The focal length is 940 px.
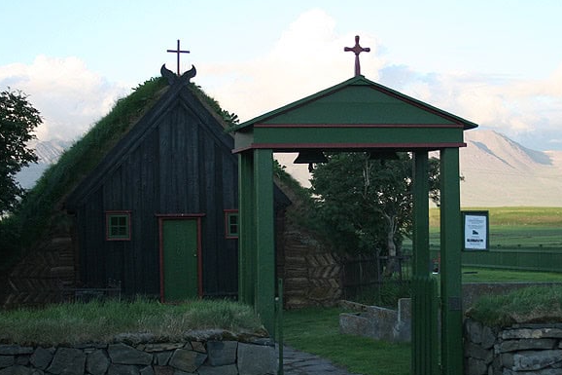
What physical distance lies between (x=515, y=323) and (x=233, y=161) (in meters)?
15.9

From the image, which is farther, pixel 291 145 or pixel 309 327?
pixel 309 327

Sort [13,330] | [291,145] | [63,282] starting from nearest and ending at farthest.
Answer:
[13,330], [291,145], [63,282]

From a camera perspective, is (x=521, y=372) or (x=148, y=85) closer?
(x=521, y=372)

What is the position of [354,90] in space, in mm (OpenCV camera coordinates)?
(907, -1201, 11575)

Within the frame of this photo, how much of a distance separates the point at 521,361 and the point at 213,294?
15495mm

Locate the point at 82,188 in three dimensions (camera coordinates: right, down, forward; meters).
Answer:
(-5.18, 0.02, 24.78)

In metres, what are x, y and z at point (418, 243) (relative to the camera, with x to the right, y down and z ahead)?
(1.84, 0.74, 12.53)

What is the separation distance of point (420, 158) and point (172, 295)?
1375 cm

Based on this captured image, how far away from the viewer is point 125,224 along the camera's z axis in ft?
81.7

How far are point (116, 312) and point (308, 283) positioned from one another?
1659cm

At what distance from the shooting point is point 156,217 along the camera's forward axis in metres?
25.1

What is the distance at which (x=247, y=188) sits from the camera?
500 inches

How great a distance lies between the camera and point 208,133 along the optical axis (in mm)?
25422

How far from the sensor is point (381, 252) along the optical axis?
1048 inches

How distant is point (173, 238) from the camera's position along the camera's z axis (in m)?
25.2

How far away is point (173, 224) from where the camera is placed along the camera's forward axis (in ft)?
82.8

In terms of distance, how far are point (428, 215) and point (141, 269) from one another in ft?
44.7

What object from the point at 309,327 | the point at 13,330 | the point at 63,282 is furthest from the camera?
the point at 63,282

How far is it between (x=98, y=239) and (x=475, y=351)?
15.4 m

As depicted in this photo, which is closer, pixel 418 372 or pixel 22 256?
pixel 418 372

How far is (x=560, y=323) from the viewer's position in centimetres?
1021

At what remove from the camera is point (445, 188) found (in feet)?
37.9
